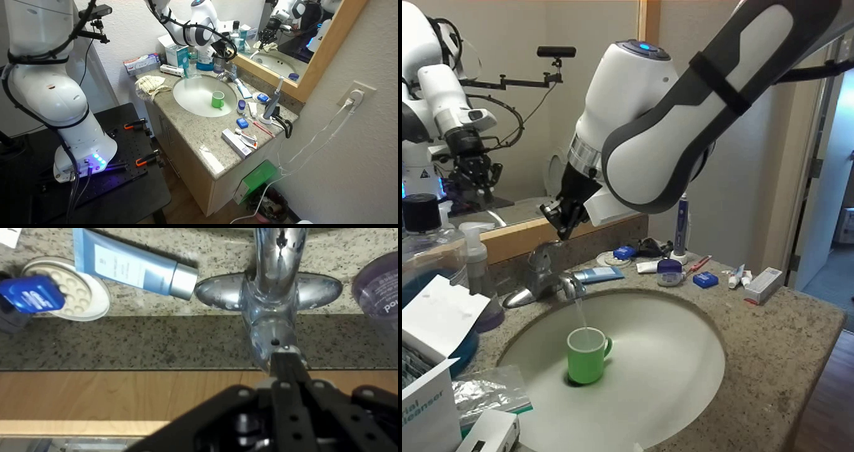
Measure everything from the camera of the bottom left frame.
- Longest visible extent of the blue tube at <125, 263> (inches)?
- ~4.7in
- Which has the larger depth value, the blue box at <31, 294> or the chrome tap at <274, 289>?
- the blue box
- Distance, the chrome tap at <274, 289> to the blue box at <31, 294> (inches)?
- ~9.5in
